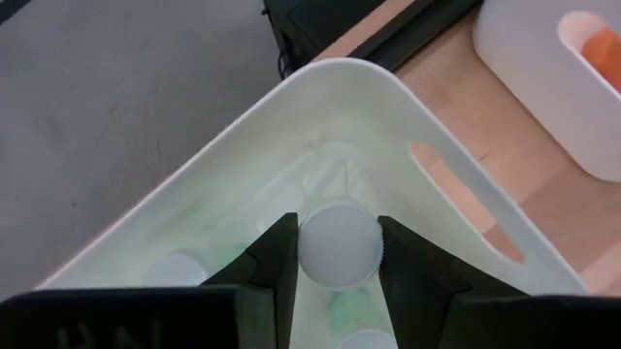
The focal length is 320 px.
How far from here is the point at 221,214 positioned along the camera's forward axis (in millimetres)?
171

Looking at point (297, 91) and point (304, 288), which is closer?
point (297, 91)

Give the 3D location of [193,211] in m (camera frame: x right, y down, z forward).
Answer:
(-0.053, 0.015, 0.139)

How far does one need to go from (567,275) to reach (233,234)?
14.5 centimetres

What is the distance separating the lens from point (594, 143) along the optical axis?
0.150 meters

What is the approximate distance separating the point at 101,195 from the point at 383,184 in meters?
1.146

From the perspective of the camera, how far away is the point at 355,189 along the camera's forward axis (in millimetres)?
173

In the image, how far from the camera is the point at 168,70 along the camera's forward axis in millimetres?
1051

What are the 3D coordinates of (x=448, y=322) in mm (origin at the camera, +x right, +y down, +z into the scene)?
(24, 26, 56)

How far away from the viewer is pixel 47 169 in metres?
1.062

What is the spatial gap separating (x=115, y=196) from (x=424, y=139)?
116.2 centimetres

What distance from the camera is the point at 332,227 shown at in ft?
0.294

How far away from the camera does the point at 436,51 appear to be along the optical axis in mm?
180

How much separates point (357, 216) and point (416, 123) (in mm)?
39

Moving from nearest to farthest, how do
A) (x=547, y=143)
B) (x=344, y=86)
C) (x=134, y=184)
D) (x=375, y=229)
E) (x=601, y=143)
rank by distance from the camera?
(x=375, y=229)
(x=344, y=86)
(x=601, y=143)
(x=547, y=143)
(x=134, y=184)

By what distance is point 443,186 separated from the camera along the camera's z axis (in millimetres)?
172
